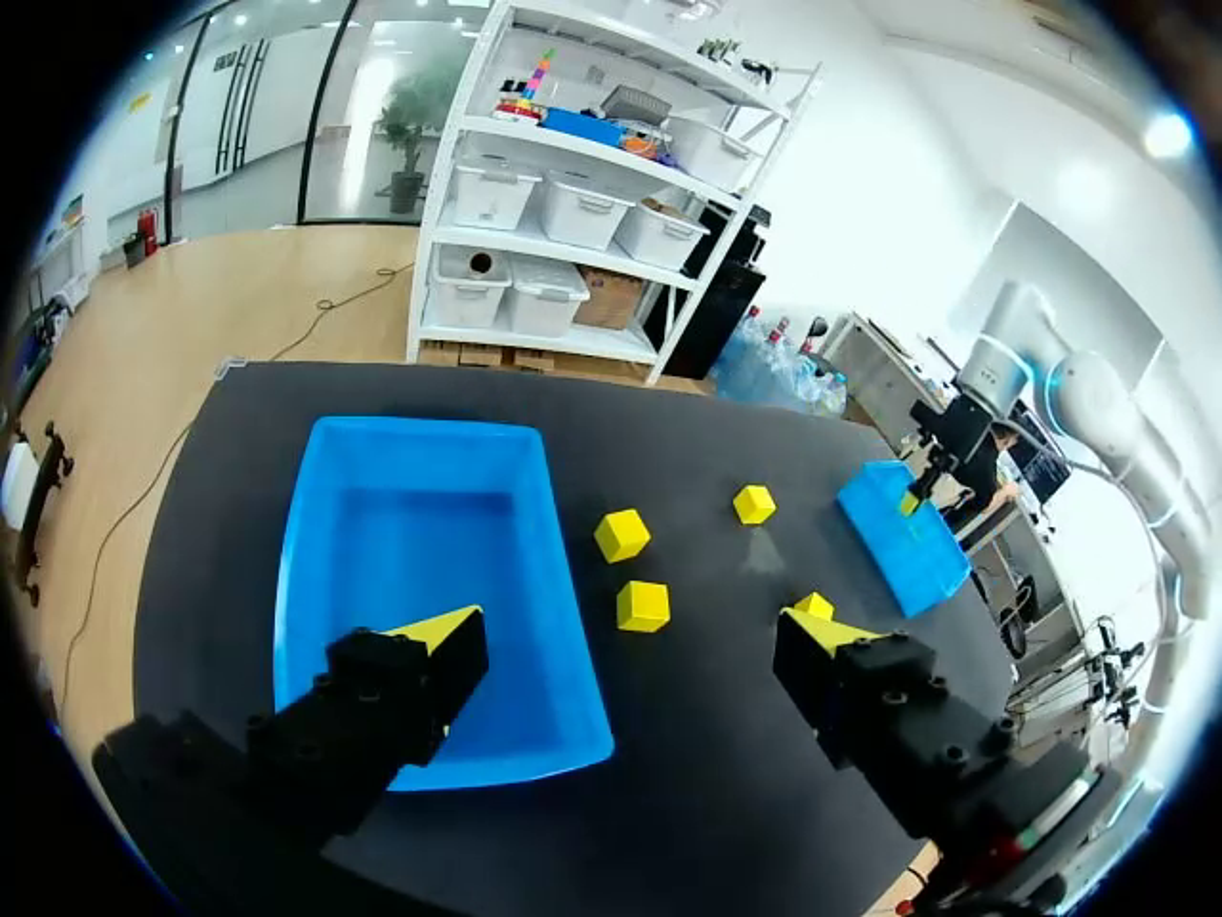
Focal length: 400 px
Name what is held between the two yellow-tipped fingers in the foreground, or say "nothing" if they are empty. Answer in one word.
Nothing
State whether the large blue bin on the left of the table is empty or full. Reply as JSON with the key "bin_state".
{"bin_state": "empty"}
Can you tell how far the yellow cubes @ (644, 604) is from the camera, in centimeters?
Around 28.1 cm
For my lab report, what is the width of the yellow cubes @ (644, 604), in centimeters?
Around 3.8 cm
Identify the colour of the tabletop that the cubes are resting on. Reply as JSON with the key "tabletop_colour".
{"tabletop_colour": "black"}
